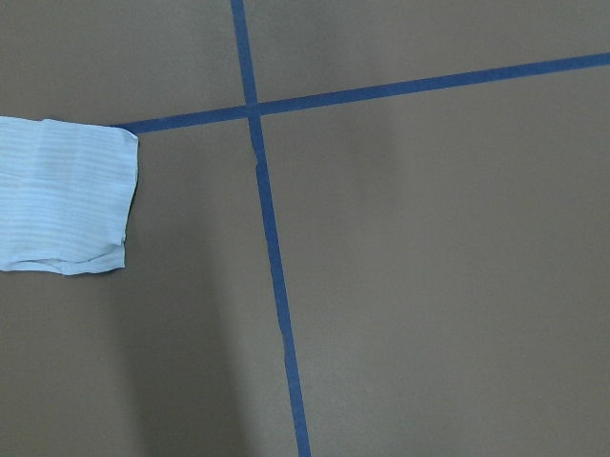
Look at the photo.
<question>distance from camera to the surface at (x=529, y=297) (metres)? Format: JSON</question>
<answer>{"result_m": 0.365}</answer>
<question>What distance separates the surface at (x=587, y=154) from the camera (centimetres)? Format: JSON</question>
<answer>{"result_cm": 36.6}</answer>
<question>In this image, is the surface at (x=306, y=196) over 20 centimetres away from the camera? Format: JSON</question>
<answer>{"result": true}</answer>
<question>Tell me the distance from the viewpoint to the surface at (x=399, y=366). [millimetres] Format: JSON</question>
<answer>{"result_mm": 363}</answer>
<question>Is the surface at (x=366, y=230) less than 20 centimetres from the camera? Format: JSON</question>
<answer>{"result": false}</answer>
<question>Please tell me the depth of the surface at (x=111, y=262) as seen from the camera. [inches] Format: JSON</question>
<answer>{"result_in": 13.9}</answer>
